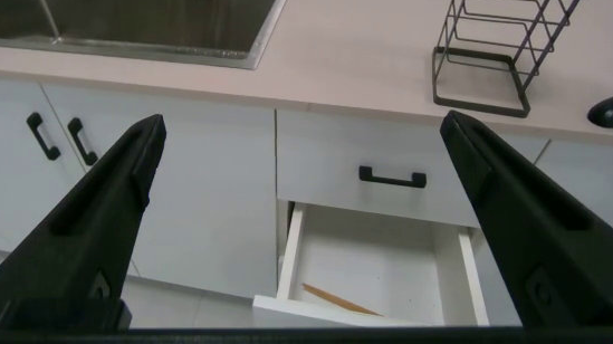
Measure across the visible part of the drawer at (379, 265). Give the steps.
Real span ≈ 32.0 cm
Opposite edges: (283, 265), (475, 265)
Span in pixels = 475 - 283 = 192 px
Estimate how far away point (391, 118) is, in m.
0.477
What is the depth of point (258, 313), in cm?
53.4
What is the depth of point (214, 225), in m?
0.735
